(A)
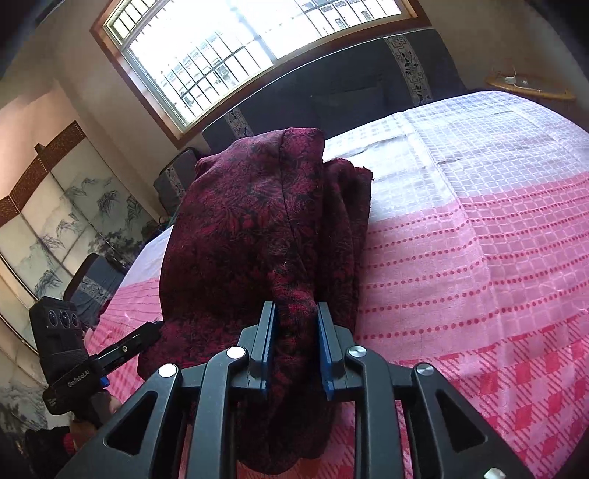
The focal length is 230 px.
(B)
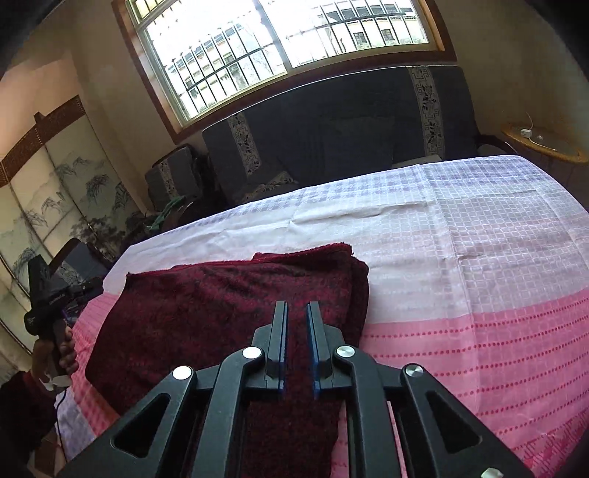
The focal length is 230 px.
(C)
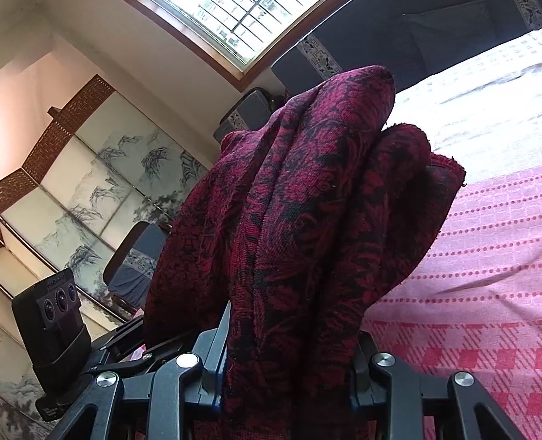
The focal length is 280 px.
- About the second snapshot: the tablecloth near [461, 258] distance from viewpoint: 205 mm
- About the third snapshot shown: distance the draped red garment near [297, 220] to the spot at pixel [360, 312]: 34 mm
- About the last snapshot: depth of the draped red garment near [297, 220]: 78 mm
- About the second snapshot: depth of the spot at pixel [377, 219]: 309 mm
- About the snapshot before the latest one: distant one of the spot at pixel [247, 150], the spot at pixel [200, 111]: the spot at pixel [200, 111]
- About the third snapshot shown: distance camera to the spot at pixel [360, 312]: 77 mm
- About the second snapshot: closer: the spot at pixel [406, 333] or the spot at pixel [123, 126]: the spot at pixel [406, 333]
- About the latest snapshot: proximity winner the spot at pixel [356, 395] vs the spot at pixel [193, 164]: the spot at pixel [356, 395]
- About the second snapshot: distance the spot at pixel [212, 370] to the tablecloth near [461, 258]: 258 mm
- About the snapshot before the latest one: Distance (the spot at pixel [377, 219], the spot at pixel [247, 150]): 1102 mm
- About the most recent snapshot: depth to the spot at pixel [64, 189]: 1663 mm
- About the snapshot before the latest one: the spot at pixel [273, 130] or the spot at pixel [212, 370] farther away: the spot at pixel [273, 130]
